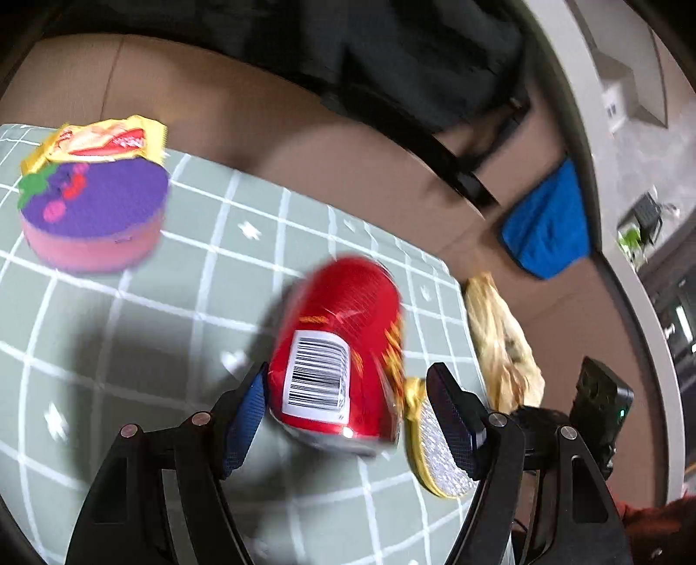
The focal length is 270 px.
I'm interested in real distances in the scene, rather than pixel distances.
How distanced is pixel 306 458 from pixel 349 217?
221 millimetres

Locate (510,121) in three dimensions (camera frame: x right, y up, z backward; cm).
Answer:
(14.8, 15.9, -17.5)

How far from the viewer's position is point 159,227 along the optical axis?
0.382 ft

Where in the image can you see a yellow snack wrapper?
[100, 141]

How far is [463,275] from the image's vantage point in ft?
1.398

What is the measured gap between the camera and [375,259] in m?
0.256

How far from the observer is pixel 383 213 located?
0.933 feet

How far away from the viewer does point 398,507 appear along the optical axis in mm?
130

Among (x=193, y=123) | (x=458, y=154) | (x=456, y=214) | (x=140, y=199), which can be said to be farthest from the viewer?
(x=456, y=214)

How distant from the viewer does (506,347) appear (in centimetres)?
47.5

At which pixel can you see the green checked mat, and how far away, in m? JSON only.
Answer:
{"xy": [183, 304], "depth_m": 0.123}

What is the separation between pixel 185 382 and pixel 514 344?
0.552m

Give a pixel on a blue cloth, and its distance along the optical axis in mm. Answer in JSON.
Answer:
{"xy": [548, 226], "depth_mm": 334}

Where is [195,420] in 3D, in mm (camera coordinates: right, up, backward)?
(-49, -40, -68)

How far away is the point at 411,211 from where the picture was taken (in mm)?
288

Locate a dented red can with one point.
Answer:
[339,343]

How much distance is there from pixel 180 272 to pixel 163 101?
147 mm

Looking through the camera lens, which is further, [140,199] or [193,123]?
[193,123]

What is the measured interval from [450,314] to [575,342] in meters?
0.469

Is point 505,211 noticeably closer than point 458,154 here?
No

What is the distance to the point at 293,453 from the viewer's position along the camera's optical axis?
119 mm

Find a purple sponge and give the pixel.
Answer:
[94, 217]
